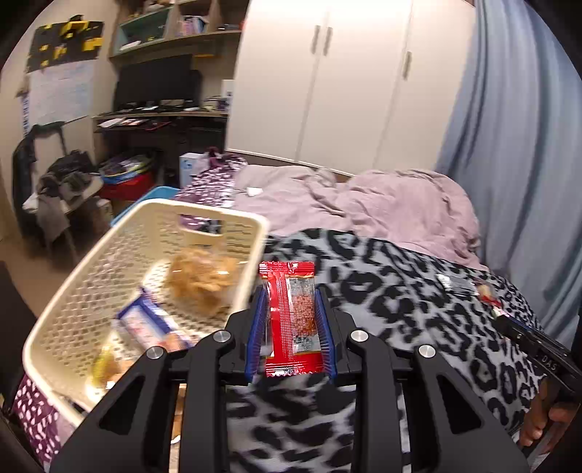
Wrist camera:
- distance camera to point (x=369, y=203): 85.3 cm
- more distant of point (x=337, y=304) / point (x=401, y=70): point (x=401, y=70)
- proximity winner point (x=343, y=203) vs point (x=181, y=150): point (x=343, y=203)
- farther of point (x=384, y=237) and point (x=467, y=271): point (x=384, y=237)
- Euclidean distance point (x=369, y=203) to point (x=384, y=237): 21.7 cm
